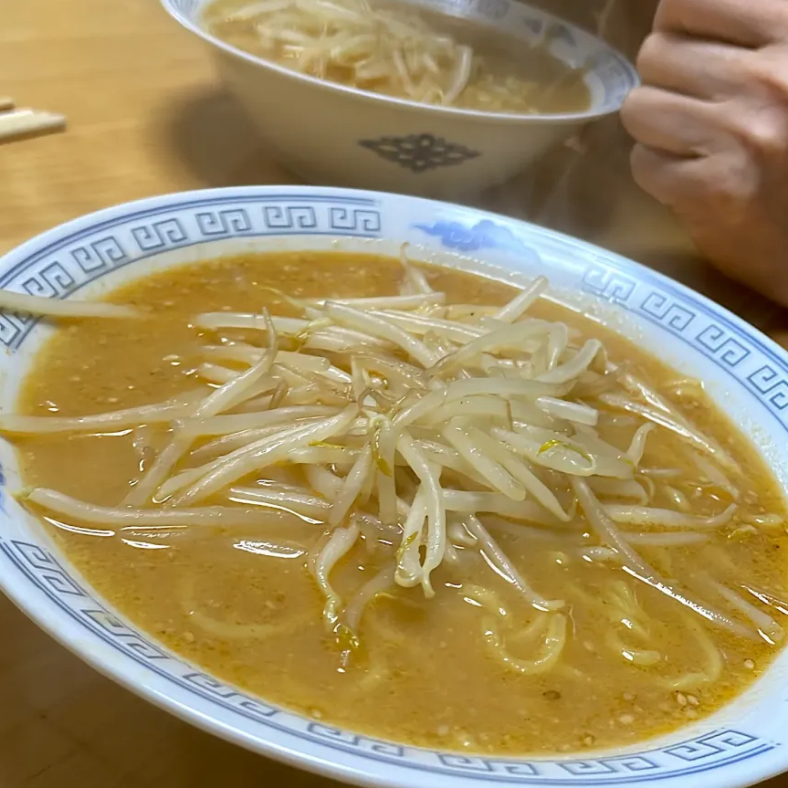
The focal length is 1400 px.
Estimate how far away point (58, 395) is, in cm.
47.2
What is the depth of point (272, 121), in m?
0.611
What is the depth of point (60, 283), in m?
0.496
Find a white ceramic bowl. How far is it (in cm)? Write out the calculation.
Position in the image: (381, 120)
Endpoints: (165, 6), (614, 109)
Apparent size = √((614 − 165)² + (109 − 6)²) = 461 px
Actual size ≈ 20.5 cm
Depth = focal length × actual size / apparent size = 1400 × 20.5 / 461 = 62.3 cm
